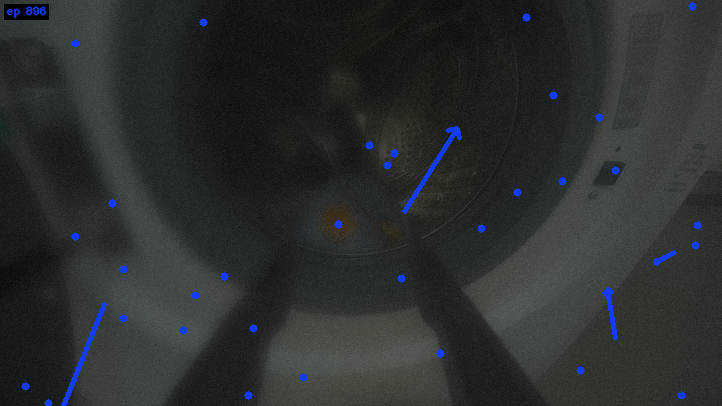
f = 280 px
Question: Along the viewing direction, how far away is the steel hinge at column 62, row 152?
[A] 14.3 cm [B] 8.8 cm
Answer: A

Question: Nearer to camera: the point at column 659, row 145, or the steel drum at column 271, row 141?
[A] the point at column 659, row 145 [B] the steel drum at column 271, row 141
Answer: A

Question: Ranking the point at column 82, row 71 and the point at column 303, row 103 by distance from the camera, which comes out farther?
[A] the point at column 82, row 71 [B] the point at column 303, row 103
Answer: B

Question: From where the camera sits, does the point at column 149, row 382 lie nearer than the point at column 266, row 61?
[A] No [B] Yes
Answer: B

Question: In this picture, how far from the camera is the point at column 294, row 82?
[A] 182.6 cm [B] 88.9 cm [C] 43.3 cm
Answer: C

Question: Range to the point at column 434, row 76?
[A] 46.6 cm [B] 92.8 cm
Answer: A

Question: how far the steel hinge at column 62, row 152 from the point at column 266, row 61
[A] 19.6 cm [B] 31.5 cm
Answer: B

